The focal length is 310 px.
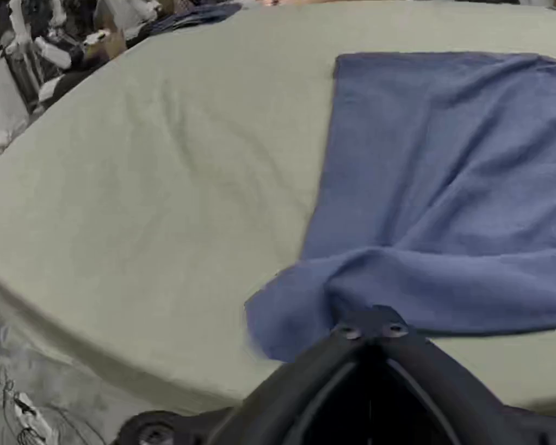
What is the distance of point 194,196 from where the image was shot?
0.941 feet

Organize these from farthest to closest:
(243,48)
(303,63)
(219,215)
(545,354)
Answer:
(243,48)
(303,63)
(219,215)
(545,354)

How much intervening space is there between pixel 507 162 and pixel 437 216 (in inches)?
3.68

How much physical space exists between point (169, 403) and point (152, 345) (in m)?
0.042

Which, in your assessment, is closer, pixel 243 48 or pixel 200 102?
pixel 200 102

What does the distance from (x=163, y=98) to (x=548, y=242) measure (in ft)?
1.727

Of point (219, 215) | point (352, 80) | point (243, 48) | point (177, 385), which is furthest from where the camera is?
point (243, 48)

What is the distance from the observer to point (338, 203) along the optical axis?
24.0 centimetres

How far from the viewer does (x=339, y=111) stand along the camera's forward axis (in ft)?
1.070

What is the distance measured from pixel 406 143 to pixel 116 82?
64.2 cm

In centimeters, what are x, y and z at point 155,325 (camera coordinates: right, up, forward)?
(-9.0, -7.4, 21.0)

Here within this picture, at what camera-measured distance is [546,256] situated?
5.24 inches

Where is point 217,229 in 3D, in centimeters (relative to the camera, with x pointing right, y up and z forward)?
(-5.0, -0.6, 25.4)

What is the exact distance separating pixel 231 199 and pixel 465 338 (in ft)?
0.685

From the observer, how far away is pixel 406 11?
638 mm

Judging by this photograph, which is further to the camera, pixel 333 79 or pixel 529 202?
pixel 333 79

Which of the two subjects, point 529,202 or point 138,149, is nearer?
point 529,202

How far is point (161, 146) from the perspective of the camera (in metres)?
0.360

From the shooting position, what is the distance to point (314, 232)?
0.746 feet

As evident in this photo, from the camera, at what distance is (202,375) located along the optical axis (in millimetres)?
182

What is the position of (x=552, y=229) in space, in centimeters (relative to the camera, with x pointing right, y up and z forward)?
(19.6, -1.3, 16.4)

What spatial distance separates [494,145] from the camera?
0.223 meters

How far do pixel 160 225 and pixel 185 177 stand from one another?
2.44 inches
